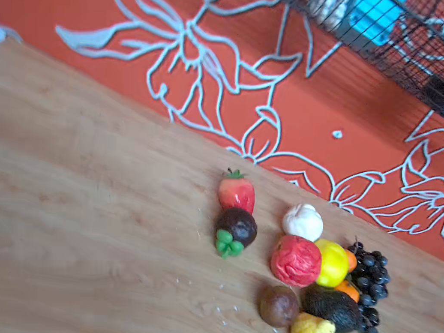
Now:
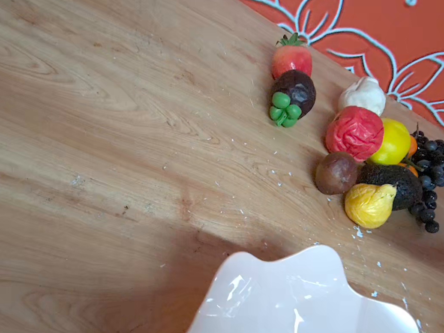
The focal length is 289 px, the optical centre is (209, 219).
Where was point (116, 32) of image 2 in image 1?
[65, 182]
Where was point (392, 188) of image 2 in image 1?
[331, 324]
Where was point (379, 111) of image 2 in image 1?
[318, 234]
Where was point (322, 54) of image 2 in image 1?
[268, 170]
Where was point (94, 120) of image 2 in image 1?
[31, 285]
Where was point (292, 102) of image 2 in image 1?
[234, 239]
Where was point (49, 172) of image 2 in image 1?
out of view
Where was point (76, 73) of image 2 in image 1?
[17, 234]
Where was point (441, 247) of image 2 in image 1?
out of view
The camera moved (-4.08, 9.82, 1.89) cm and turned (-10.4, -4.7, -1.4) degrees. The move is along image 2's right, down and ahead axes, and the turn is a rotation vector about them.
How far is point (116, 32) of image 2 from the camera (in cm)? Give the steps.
In image 1: (65, 182)
Lens distortion: small, but non-square pixels can throw off triangulation
Estimated depth: about 35.8 cm
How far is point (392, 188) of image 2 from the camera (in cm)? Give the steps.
In image 1: (331, 324)
Lens distortion: small, but non-square pixels can throw off triangulation
Estimated depth: about 35.5 cm
